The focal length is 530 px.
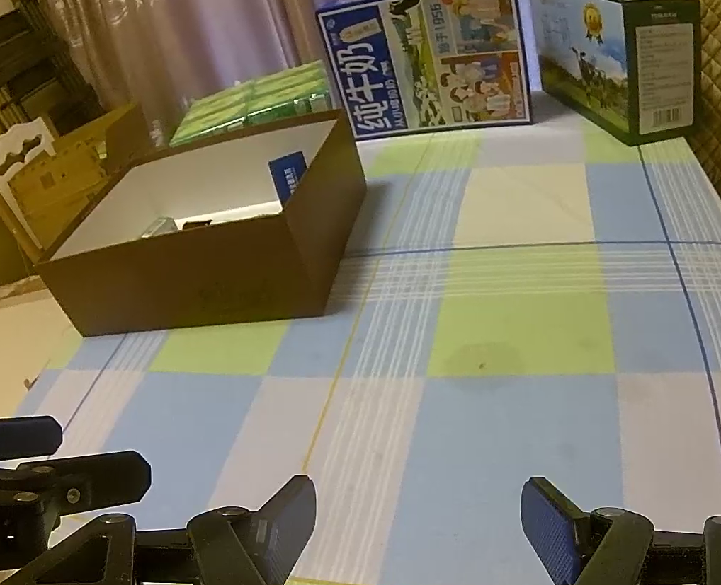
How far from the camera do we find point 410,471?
35.1 cm

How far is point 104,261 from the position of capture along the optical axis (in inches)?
20.52

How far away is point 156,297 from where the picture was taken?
0.54 meters

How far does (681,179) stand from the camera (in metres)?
0.55

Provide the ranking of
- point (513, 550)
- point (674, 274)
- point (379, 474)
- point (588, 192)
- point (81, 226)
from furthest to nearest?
point (81, 226) > point (588, 192) > point (674, 274) > point (379, 474) > point (513, 550)

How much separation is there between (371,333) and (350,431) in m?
0.11

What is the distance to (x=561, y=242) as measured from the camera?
50.9 cm

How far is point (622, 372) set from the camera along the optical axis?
0.36m

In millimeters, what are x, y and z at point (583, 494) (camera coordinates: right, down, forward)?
(141, 127, 298)

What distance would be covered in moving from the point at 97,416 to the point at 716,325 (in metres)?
0.59

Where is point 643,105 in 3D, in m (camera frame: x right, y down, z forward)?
(0.357, -0.257, 0.592)

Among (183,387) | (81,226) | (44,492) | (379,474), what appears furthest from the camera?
(81,226)

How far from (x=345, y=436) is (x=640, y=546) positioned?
333mm

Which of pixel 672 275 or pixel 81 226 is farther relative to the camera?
pixel 81 226

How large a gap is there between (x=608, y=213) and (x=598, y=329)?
7.23 inches

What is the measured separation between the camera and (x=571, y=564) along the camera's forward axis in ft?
0.28

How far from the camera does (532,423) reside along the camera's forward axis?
353mm

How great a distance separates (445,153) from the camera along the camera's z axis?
0.72m

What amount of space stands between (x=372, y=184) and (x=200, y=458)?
16.85 inches

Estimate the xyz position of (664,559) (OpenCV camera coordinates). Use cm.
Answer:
(5.1, 4.5, 7.1)

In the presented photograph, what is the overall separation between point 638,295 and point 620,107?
0.33m

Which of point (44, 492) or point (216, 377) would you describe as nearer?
point (44, 492)

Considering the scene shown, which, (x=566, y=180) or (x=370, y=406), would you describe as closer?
(x=370, y=406)
